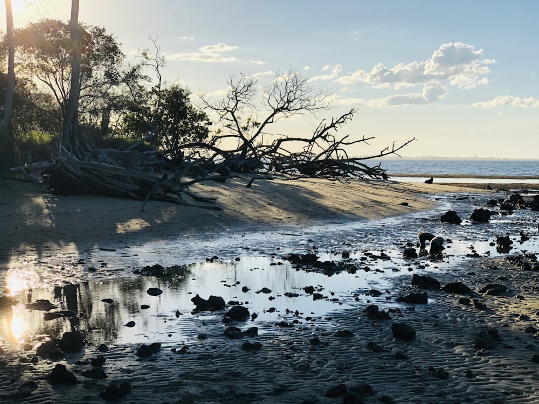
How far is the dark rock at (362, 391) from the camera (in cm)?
434.8
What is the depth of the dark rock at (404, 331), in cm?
568.0
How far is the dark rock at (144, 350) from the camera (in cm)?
509.8
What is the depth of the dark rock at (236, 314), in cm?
634.0
